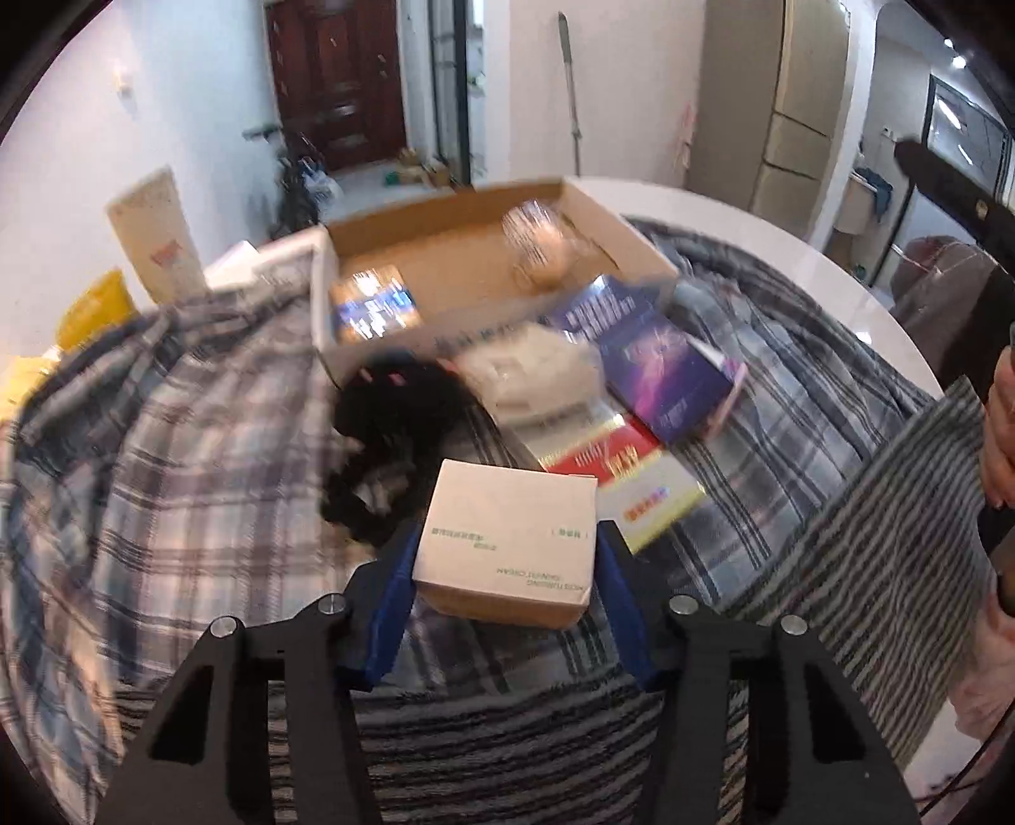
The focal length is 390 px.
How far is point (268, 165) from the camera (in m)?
2.012
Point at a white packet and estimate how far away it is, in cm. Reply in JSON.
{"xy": [540, 375], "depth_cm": 16.5}
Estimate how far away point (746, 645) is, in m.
0.061
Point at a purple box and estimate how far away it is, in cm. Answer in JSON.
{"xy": [660, 375], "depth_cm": 17.9}
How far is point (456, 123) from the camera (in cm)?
190.1
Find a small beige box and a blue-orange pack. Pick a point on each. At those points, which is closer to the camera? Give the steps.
Small beige box: pixel (507, 540), depth ≈ 10.5 cm
Blue-orange pack: pixel (375, 311), depth ≈ 23.5 cm
Comparison: 10.5 < 23.5
Closer: small beige box
